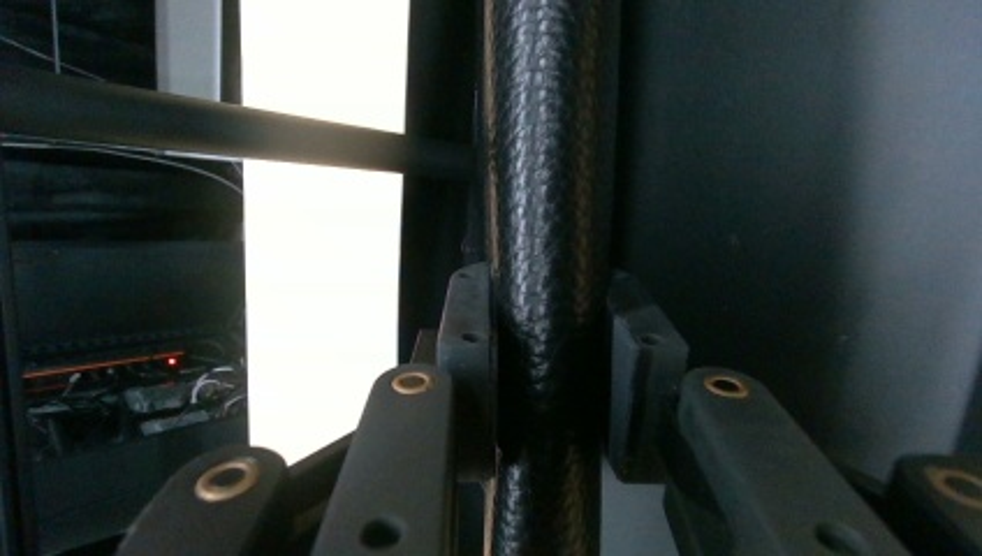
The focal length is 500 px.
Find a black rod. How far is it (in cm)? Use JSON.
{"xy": [56, 107], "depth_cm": 9.8}
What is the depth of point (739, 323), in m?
0.130
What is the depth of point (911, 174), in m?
0.103
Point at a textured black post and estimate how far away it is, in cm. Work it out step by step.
Pixel: (550, 38)
Opposite edges: (494, 278), (607, 278)
Size in pixels = 607 − 494 = 113 px
Actual size ≈ 2.0 cm
Distance = focal length × actual size / size in pixels = 500 × 2.0 / 113 = 8.8 cm
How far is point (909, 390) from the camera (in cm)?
10.7
